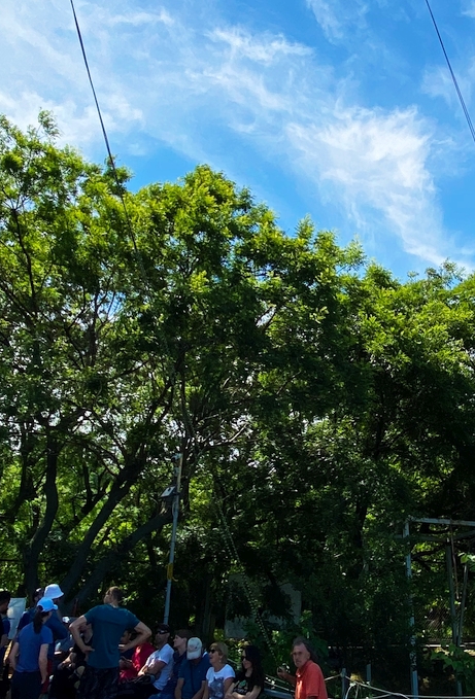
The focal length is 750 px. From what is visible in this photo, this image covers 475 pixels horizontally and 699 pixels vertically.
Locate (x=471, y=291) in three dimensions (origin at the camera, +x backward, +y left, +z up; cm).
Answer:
(-2000, -632, 156)

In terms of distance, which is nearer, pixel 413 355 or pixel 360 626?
pixel 360 626

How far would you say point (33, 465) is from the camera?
59.2 ft

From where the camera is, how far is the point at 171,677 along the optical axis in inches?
335

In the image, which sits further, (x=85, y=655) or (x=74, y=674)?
(x=74, y=674)

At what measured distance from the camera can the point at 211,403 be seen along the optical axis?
45.9ft

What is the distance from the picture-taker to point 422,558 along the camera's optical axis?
18.8m

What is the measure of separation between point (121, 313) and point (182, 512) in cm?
516

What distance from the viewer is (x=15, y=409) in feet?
42.6

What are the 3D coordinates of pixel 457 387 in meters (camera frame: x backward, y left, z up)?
(-16.09, -4.77, -0.81)

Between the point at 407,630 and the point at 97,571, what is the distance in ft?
22.8

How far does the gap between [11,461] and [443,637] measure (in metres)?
9.94

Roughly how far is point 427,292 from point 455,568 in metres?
7.16

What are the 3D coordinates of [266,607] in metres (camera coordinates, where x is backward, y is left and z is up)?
(-15.42, -0.61, -5.24)

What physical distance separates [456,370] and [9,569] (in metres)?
15.2

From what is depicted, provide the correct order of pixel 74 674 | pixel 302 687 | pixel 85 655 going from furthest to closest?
pixel 74 674 → pixel 85 655 → pixel 302 687

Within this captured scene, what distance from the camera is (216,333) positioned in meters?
12.6

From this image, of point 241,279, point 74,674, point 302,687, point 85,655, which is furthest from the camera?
point 241,279

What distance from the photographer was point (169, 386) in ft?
45.8

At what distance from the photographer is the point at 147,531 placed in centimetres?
1528

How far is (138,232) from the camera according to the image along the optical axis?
44.5 ft

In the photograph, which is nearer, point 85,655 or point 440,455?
point 85,655

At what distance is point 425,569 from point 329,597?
821 cm
